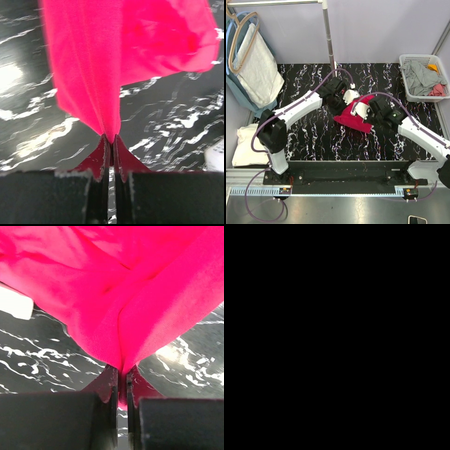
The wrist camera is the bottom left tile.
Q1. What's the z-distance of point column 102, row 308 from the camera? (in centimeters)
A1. 20.3

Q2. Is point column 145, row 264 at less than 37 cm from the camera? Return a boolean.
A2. True

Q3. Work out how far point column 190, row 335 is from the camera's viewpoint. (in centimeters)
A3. 25.3

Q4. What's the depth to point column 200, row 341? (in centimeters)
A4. 25.5

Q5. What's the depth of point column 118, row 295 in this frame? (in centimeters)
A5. 20.6

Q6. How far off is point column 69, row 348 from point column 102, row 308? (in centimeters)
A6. 10.0

